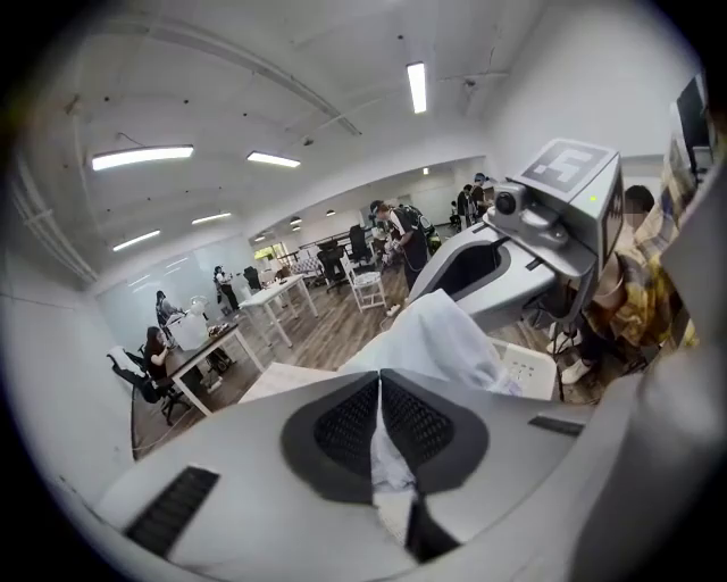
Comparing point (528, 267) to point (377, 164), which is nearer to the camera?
point (528, 267)

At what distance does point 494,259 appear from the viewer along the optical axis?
5.17 inches

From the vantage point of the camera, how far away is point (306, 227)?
17.042 ft

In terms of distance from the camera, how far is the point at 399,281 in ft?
10.66

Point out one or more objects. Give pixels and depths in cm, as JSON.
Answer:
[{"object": "soft white cloth garment", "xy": [446, 335], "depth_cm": 9.1}]

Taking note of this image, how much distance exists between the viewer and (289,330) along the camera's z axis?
8.435ft

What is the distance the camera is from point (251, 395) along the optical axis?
21.00 inches

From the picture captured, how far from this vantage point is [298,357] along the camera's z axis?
1.90 metres

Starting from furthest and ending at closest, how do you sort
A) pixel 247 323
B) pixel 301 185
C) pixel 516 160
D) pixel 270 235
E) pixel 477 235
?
pixel 270 235 > pixel 301 185 > pixel 247 323 > pixel 516 160 > pixel 477 235

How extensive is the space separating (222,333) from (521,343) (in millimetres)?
2685

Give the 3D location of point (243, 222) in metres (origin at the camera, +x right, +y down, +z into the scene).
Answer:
(-4.529, -2.130, 4.761)

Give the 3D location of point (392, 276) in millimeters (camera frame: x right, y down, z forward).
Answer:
(331, -169, 3587)

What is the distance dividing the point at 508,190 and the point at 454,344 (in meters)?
0.12

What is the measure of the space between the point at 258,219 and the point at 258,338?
4.06 m

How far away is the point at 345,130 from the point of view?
9.982 ft

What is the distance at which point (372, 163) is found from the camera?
3.50 metres

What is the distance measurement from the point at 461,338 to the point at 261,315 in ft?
14.47
